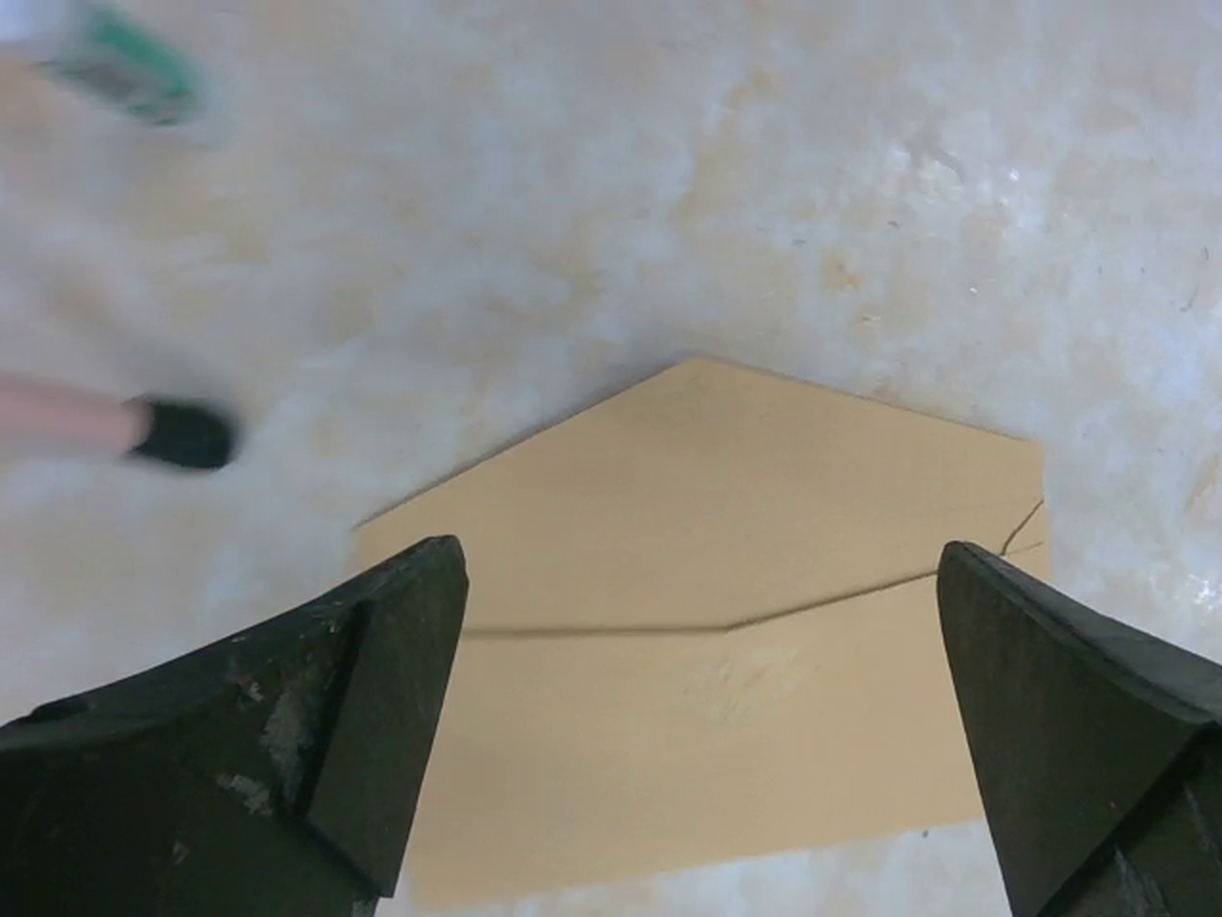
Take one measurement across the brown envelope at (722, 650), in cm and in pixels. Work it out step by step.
Physical size ≈ 16.4 cm
Edge pixels: (677, 367), (755, 853)
Size in the image = √((755 − 677)² + (853 − 367)²) = 492 px
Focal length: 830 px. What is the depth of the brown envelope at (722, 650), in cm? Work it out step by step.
Depth = focal length × physical size / size in the image = 830 × 16.4 / 492 = 27.7 cm
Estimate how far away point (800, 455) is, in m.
0.260
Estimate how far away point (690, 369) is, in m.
0.252
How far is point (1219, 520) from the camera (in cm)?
27.9
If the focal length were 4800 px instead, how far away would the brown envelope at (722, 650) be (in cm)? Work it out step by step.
Depth = focal length × physical size / size in the image = 4800 × 16.4 / 492 = 160.0 cm
